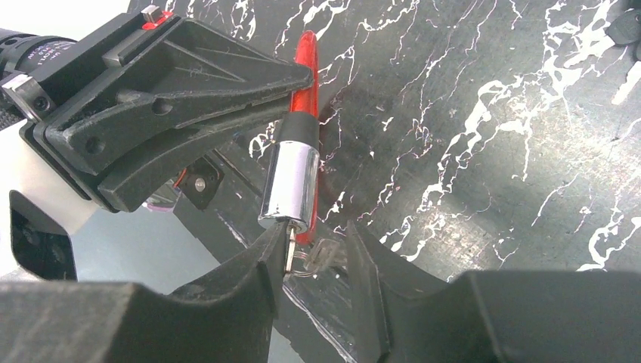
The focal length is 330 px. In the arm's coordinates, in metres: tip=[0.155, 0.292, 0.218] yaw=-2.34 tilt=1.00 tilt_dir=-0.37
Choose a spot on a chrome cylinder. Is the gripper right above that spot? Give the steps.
Chrome cylinder: at (290, 184)
Spot straight below the gripper: (303, 223)
Gap right in the picture: about -0.005 m
Gap up in the picture: about 0.018 m
Picture right, in the arm's axes = (cos(yaw), sin(yaw)) = (cos(-2.34), sin(-2.34)) = (-0.696, -0.718)
Picture up, in the arm's axes = (-sin(yaw), cos(yaw)) = (0.718, -0.696)
Move = gap right * picture right + gap up * picture up = -0.005 * (-0.696, -0.718) + 0.018 * (0.718, -0.696) = (0.016, -0.009) m
New position = tip + move = (0.155, 0.292) + (0.016, -0.009) = (0.171, 0.283) m
Distance to move = sqrt(0.016^2 + (-0.009)^2) = 0.018 m
Lined up (within 0.02 m)? 0.018 < 0.02, so yes
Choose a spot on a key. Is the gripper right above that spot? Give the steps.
Key: at (623, 29)
Spot straight below the gripper: (303, 223)
Gap right in the picture: about 0.155 m
Gap up in the picture: about 0.132 m
Picture right, in the arm's axes = (cos(yaw), sin(yaw)) = (cos(-2.34), sin(-2.34)) = (-0.696, -0.718)
Picture up, in the arm's axes = (-sin(yaw), cos(yaw)) = (0.718, -0.696)
Move = gap right * picture right + gap up * picture up = 0.155 * (-0.696, -0.718) + 0.132 * (0.718, -0.696) = (-0.013, -0.203) m
New position = tip + move = (0.155, 0.292) + (-0.013, -0.203) = (0.142, 0.089) m
Distance to move = sqrt((-0.013)^2 + (-0.203)^2) = 0.203 m
Lined up (within 0.02 m)? 0.203 >= 0.02, so no
